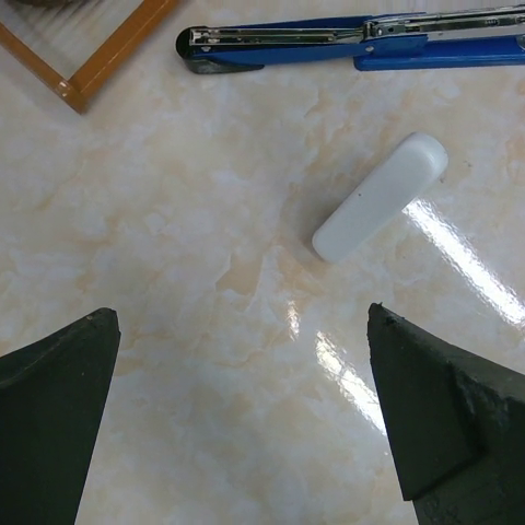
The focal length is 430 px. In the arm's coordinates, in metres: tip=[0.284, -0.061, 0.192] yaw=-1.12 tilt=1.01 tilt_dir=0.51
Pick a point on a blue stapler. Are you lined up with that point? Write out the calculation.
Blue stapler: at (520, 33)
Where the gripper would land if lowered vertically: (264, 320)
Error right in the image ~ 0.190 m
Error up in the image ~ 0.208 m
Image right, in the arm's axes = (cos(yaw), sin(yaw)) = (cos(-1.12), sin(-1.12)) = (0.436, -0.900)
Image up, in the arm's axes = (-sin(yaw), cos(yaw)) = (0.900, 0.436)
Move = error right * image right + error up * image up = 0.190 * (0.436, -0.900) + 0.208 * (0.900, 0.436) = (0.270, -0.080) m
Target = tip + move = (0.284, -0.061) + (0.270, -0.080) = (0.554, -0.141) m
Length of the move = sqrt(0.270**2 + (-0.080)**2) = 0.282 m
Lined up (within 0.02 m)? 0.282 >= 0.02, so no
